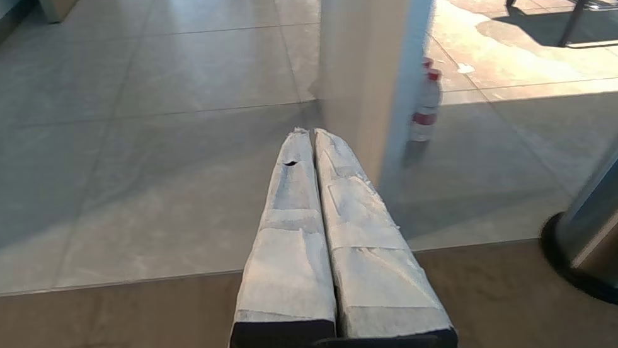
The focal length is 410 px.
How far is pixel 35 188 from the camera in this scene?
104.0 cm

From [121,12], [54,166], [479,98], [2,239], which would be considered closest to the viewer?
[2,239]

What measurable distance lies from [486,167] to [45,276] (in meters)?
1.12

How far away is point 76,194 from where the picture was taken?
1030 millimetres

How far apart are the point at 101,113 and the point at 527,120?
53.59 inches

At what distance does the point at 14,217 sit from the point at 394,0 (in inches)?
39.50

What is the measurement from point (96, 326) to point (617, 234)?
3.269ft

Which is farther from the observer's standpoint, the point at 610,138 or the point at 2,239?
the point at 610,138

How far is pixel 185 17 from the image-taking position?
188.9cm

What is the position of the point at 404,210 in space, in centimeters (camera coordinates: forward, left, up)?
(102.8, -23.0, -9.0)

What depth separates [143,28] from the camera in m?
1.79

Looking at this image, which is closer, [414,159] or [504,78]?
[414,159]

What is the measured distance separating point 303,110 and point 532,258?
0.76 metres

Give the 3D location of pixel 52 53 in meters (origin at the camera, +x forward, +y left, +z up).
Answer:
(1.604, 1.069, 0.500)

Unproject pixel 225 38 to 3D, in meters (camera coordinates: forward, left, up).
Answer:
(1.719, 0.360, 0.582)

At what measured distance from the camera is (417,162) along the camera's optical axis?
115.8 centimetres

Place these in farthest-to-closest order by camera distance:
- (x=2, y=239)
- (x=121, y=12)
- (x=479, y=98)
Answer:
(x=121, y=12), (x=479, y=98), (x=2, y=239)

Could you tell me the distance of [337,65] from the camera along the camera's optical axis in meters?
1.01

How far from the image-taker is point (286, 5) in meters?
2.00

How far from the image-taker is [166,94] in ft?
4.55

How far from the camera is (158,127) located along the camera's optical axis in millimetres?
1251

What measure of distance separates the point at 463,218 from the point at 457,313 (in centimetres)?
25.6

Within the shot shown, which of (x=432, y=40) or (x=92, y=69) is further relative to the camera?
(x=432, y=40)
